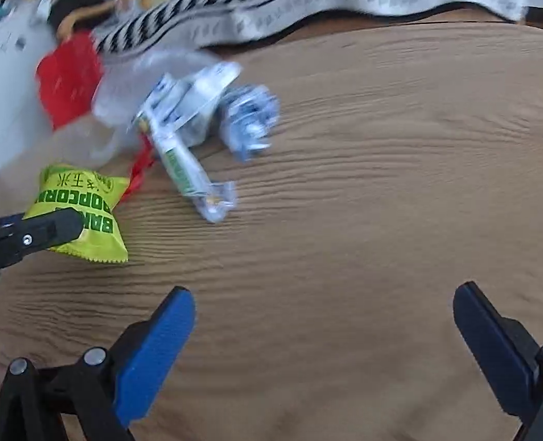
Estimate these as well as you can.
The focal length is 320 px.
**Question:** Where along the depth axis is the point at column 135, row 373, counting from the camera in cm? A rough figure will do.
**Answer:** 7

**Question:** Is the separation between the point at column 507, row 396 and the camera under 10 centimetres? Reply YES or NO.
**Answer:** YES

**Question:** From the viewpoint of this shot, is the point at column 167, row 156 under 50 centimetres away? Reply YES or NO.
**Answer:** YES

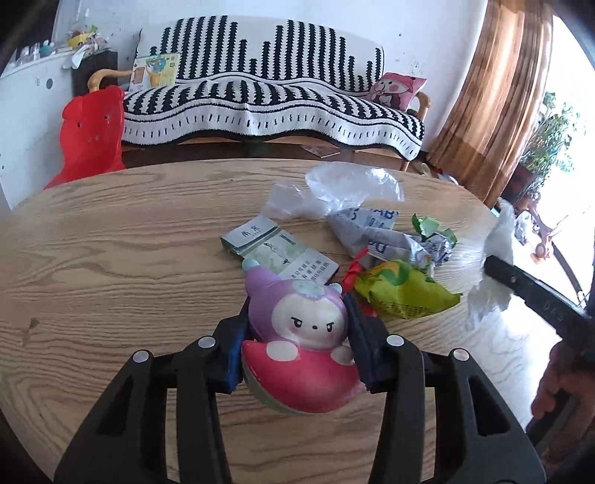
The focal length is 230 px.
**Question:** Where along the depth axis is the point at column 321, row 420, counting from the camera in cm? A rough figure will do.
**Answer:** 12

**Question:** Is the separation between the point at column 289, row 132 and the camera under 180 centimetres? Reply YES or NO.
**Answer:** YES

**Question:** From the viewpoint of this shot, is the point at column 167, row 91 under 50 centimetres away? Reply YES or NO.
**Answer:** NO

